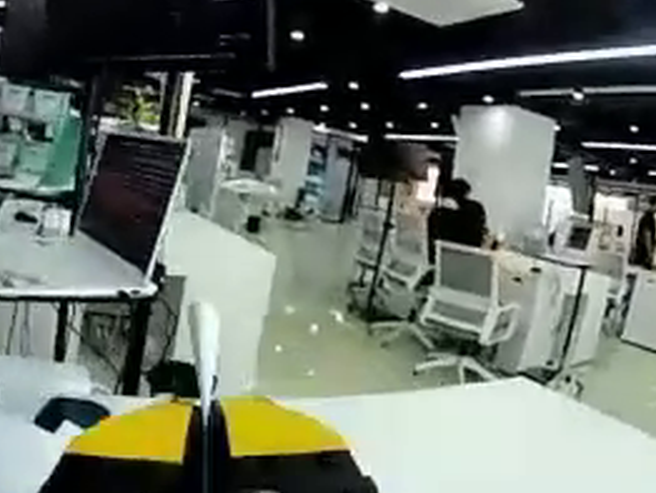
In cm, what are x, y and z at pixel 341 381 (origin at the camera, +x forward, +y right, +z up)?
(305.6, 10.4, -79.7)

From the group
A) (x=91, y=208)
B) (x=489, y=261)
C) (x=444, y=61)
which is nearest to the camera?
(x=91, y=208)

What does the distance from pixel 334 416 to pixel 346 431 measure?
5.2 cm

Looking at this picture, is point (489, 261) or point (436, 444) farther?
point (489, 261)

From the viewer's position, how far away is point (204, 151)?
3.932 metres

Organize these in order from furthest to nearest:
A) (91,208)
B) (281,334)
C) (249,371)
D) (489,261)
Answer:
(281,334)
(489,261)
(249,371)
(91,208)

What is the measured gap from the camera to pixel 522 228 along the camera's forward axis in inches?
231.68

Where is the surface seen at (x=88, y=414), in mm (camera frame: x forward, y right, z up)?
(605, -292, -227)

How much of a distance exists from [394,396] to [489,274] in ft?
7.053

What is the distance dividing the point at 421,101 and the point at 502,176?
1262 millimetres

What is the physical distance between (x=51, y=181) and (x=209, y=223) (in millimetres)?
1494

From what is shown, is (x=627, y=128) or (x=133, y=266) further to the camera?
(x=627, y=128)

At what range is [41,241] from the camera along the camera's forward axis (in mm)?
919

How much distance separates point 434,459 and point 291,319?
3433 millimetres

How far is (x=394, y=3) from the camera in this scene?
358.2 cm

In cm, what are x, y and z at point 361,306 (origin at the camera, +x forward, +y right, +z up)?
(484.5, 32.1, -55.4)

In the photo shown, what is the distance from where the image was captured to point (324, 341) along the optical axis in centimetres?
374.5

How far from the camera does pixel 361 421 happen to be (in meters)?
0.842

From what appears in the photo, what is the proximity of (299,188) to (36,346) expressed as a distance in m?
3.558

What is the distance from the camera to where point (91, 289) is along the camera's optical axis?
29.04 inches

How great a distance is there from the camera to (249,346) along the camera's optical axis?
2355 millimetres

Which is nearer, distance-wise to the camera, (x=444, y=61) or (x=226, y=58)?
(x=226, y=58)

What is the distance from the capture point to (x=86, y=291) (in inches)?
28.73
